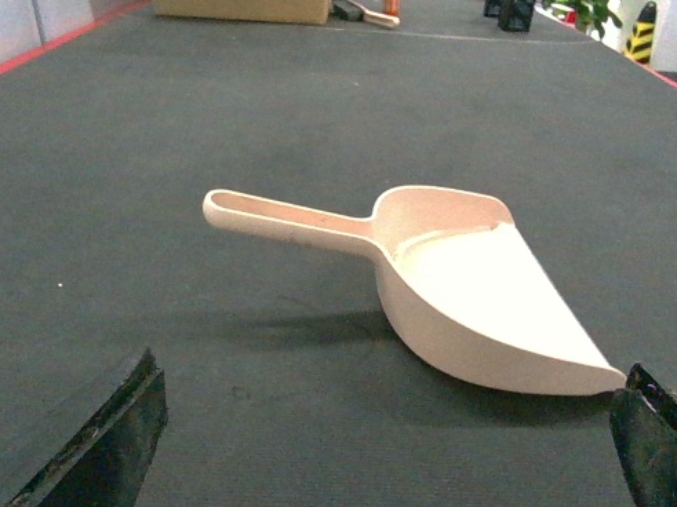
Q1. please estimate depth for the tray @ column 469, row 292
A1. roughly 18.1 inches

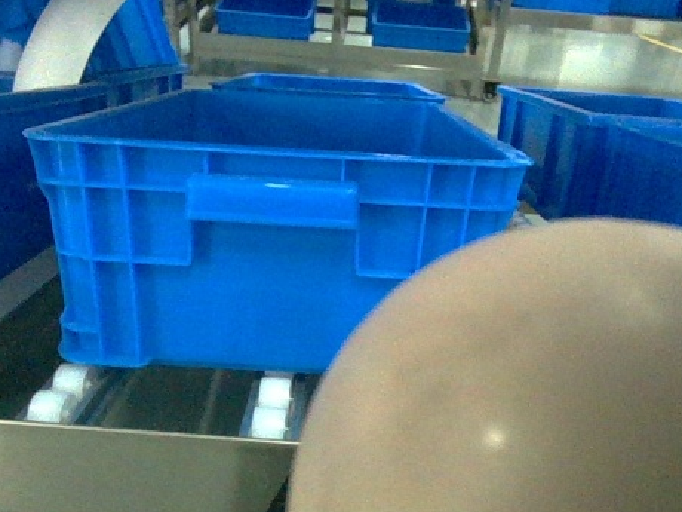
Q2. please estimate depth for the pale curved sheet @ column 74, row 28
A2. roughly 26.1 inches

